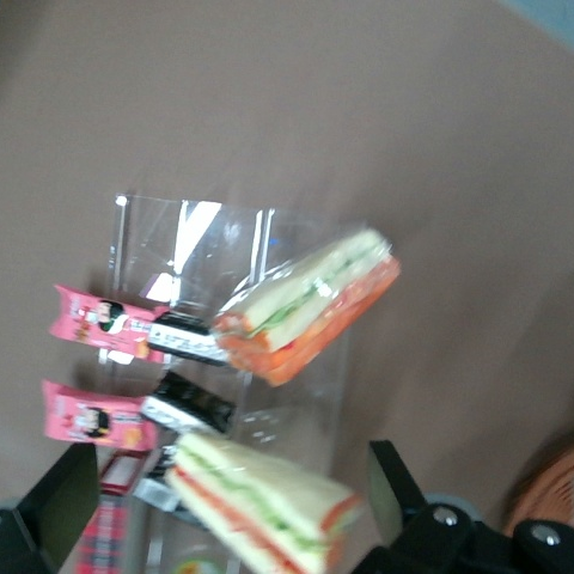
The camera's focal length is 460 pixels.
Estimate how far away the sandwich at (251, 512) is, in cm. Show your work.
Real size: about 7.1 cm
Endpoints: (234, 552), (276, 458)
Size in pixels = sqrt((276 - 234)^2 + (552 - 458)^2) = 103 px
Distance = focal length * real size / size in pixels = 460 * 7.1 / 103 = 31.7 cm
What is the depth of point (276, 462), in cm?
34.9
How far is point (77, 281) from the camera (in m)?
0.518
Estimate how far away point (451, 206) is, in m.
0.491
